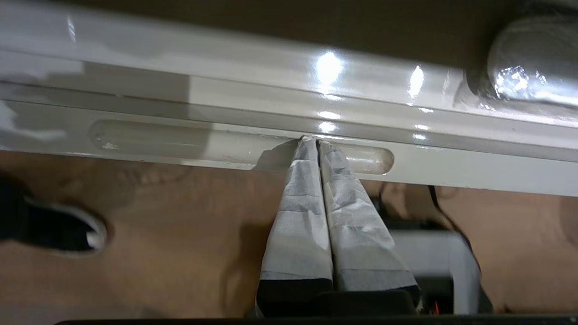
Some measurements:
<question>How far does the camera sit from the spot at (154,268)? Roughly is fine. Spell it out.</question>
<answer>sixty-three centimetres</answer>
